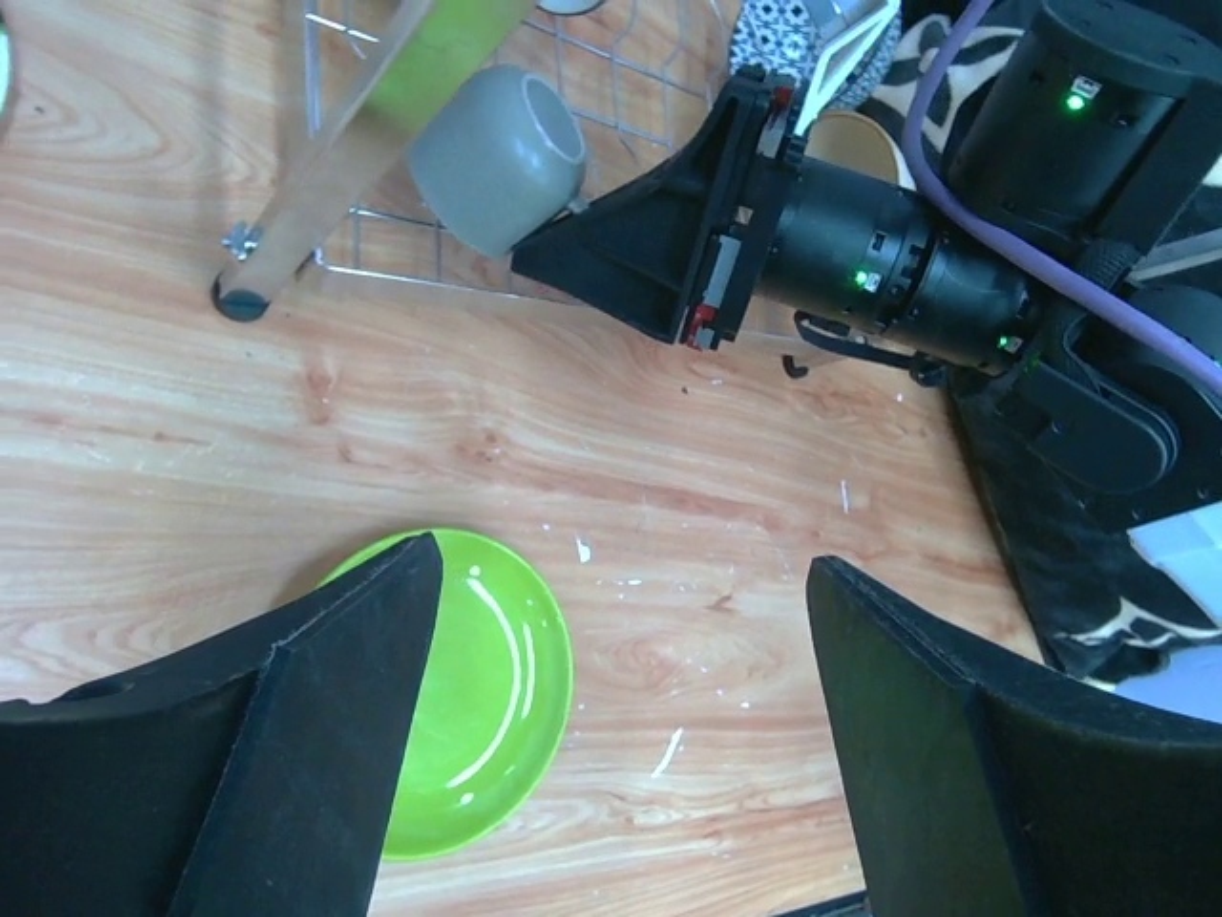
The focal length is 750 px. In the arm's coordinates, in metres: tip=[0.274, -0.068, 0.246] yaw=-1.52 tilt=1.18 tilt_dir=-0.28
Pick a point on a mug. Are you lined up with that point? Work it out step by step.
Mug: pixel (497, 159)
Where the gripper would land, going straight down: (304, 579)
Gap right in the picture ≈ 0.026 m
Gap up in the picture ≈ 0.160 m
Picture right, in the arm's axes = (cos(yaw), sin(yaw)) = (cos(-1.52), sin(-1.52)) = (0.051, -0.999)
Picture up, in the arm's axes = (-sin(yaw), cos(yaw)) = (0.999, 0.051)
Move = gap right × picture right + gap up × picture up = 0.026 × (0.051, -0.999) + 0.160 × (0.999, 0.051) = (0.161, -0.018) m
New position = tip + move = (0.274, -0.068) + (0.161, -0.018) = (0.435, -0.086) m
Length of the move = √(0.161² + (-0.018)²) = 0.162 m
Lined up (within 0.02 m)? 0.162 ≥ 0.02, so no
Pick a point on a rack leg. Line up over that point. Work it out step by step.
Rack leg: pixel (344, 142)
Where the gripper would land, going straight down: (304, 579)
Gap right in the picture ≈ -0.042 m (as if seen from straight overhead; perspective puts the point's pixel right of the landing spot)
Gap up in the picture ≈ 0.114 m
Picture right, in the arm's axes = (cos(yaw), sin(yaw)) = (cos(-1.52), sin(-1.52)) = (0.051, -0.999)
Picture up, in the arm's axes = (-sin(yaw), cos(yaw)) = (0.999, 0.051)
Move = gap right × picture right + gap up × picture up = -0.042 × (0.051, -0.999) + 0.114 × (0.999, 0.051) = (0.112, 0.048) m
New position = tip + move = (0.274, -0.068) + (0.112, 0.048) = (0.386, -0.020) m
Length of the move = √(0.112² + 0.048²) = 0.122 m
Already lined up (within 0.02 m)? 0.122 ≥ 0.02, so no
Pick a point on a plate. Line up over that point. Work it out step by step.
Plate: pixel (478, 707)
Where the gripper would land, going straight down: (304, 579)
Gap right in the picture ≈ 0.088 m
Gap up in the picture ≈ -0.061 m
Picture right, in the arm's axes = (cos(yaw), sin(yaw)) = (cos(-1.52), sin(-1.52)) = (0.051, -0.999)
Picture up, in the arm's axes = (-sin(yaw), cos(yaw)) = (0.999, 0.051)
Move = gap right × picture right + gap up × picture up = 0.088 × (0.051, -0.999) + (-0.061) × (0.999, 0.051) = (-0.056, -0.091) m
New position = tip + move = (0.274, -0.068) + (-0.056, -0.091) = (0.218, -0.159) m
Length of the move = √((-0.056)² + (-0.091)²) = 0.107 m
Already lined up (within 0.02 m)? 0.107 ≥ 0.02, so no
